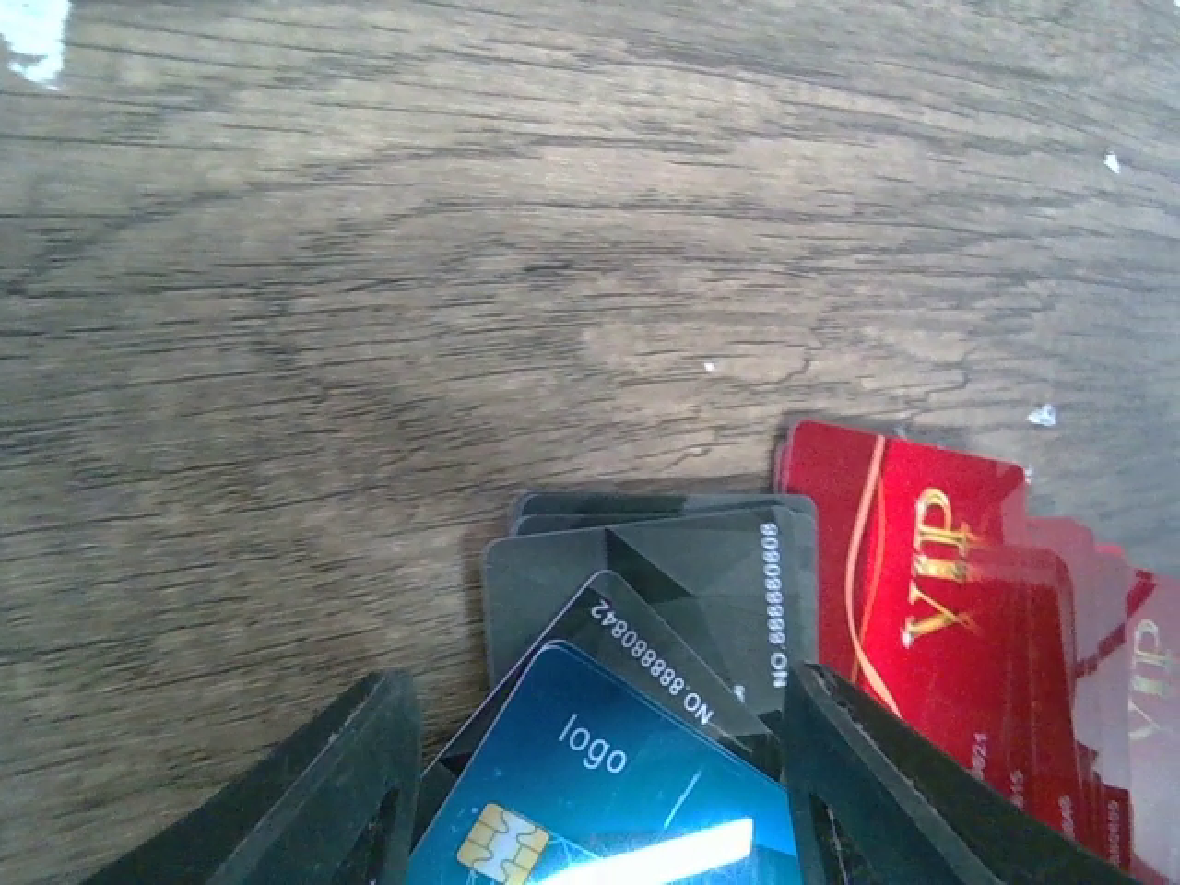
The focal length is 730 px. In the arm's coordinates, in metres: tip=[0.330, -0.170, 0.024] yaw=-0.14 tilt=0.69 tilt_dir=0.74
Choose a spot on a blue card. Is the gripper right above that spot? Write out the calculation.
Blue card: pixel (587, 788)
Spot straight below the gripper: (575, 697)
Gap right in the image: about 0.002 m
Gap up in the image: about -0.014 m
Image right, in the arm's axes = (cos(yaw), sin(yaw)) = (cos(-0.14), sin(-0.14)) = (0.990, -0.140)
Image up, in the arm's axes = (-sin(yaw), cos(yaw)) = (0.140, 0.990)
Move = gap right * image right + gap up * image up = 0.002 * (0.990, -0.140) + (-0.014) * (0.140, 0.990) = (0.000, -0.014) m
Goal = tip + move = (0.330, -0.170) + (0.000, -0.014) = (0.330, -0.184) m
Length of the move = sqrt(0.000^2 + (-0.014)^2) = 0.014 m
Lined up (within 0.02 m)? 0.014 < 0.02, so yes
